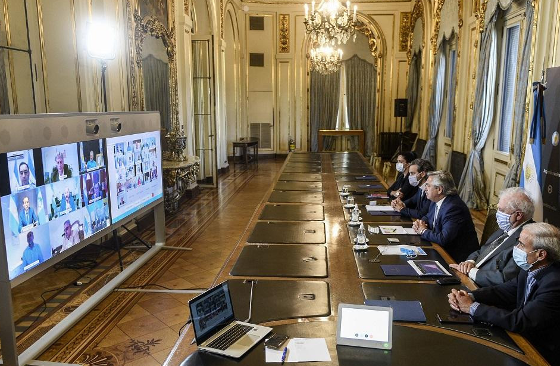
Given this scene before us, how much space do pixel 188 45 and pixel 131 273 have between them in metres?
5.05

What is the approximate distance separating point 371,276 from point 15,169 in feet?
7.19

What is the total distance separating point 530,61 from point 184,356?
16.5 ft

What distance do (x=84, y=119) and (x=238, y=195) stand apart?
511 cm

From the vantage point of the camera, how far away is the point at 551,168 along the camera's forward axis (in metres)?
4.19

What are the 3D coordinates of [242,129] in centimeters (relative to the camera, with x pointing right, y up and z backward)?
(-110, 157, -1329)

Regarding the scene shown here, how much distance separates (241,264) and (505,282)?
4.94 feet

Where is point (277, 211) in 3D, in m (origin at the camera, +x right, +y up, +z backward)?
(-0.03, -0.27, -4.16)

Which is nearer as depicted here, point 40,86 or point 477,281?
point 477,281

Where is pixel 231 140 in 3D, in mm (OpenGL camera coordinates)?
(-1387, 1225, -12995)

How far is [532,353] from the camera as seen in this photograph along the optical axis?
1.74m

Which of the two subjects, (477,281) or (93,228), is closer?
(477,281)

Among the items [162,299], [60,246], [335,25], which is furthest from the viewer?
[335,25]

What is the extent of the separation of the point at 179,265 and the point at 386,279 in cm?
282

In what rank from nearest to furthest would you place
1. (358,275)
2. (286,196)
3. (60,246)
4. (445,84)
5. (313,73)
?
(358,275) → (60,246) → (286,196) → (445,84) → (313,73)

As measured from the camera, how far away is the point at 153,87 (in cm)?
642

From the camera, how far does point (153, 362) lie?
2908mm

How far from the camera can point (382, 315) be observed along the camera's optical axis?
182cm

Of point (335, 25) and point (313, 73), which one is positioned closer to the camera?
point (335, 25)

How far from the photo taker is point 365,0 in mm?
13212

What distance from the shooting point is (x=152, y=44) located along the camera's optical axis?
6387 mm

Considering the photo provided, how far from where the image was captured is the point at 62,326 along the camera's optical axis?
327 cm

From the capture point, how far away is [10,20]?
407 cm
